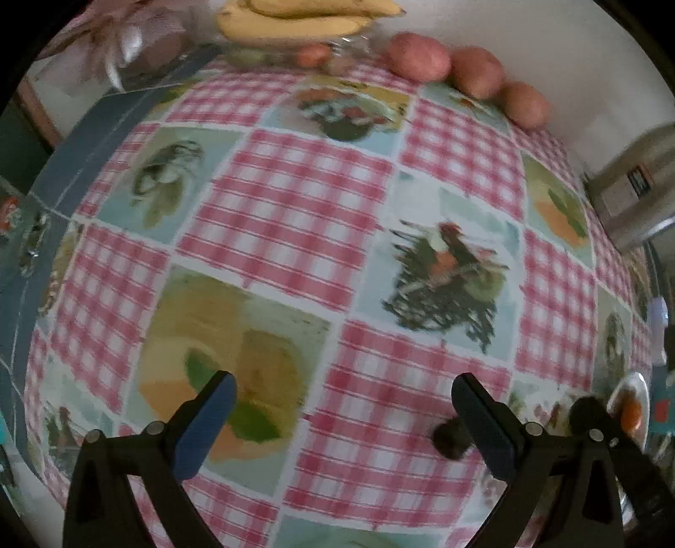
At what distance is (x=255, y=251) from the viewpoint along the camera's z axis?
0.15 meters

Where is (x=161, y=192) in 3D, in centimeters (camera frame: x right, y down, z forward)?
(-14.3, -8.3, 15.7)

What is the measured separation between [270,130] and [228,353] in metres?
0.17

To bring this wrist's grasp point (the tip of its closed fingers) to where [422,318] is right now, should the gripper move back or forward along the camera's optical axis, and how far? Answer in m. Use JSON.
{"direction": "forward", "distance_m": 0.020}

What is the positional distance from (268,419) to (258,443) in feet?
0.06

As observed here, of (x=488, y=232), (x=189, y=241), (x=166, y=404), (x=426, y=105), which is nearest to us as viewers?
(x=166, y=404)

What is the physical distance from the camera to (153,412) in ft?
0.39

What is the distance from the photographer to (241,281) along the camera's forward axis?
146 mm

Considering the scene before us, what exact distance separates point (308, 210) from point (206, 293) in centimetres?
8.3

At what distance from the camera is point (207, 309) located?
0.14 meters

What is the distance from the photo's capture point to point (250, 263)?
15.0 cm

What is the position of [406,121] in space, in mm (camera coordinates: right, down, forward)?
(59, -160, 192)

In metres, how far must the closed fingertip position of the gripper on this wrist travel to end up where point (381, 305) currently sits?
0.04

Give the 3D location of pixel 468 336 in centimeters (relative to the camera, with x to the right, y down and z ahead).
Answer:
(8.1, 2.5, 15.1)

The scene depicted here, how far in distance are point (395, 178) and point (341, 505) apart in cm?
22.3

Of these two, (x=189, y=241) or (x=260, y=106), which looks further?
(x=260, y=106)

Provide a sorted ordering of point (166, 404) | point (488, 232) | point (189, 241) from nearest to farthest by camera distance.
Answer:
point (166, 404) < point (189, 241) < point (488, 232)

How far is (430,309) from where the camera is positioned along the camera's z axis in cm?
15.3

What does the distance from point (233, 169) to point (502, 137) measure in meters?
0.27

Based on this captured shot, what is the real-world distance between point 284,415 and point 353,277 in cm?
8.9

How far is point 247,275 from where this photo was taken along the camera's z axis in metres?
0.15

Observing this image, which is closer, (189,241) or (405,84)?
(189,241)

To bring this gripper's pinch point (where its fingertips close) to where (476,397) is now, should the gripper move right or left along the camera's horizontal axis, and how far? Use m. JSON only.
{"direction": "right", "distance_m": 0.051}

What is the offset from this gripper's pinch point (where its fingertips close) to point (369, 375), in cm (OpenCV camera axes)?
(1.6, 0.9, 1.0)

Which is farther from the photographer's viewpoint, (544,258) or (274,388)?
(544,258)

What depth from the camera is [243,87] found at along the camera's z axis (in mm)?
191

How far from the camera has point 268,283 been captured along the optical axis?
148 mm
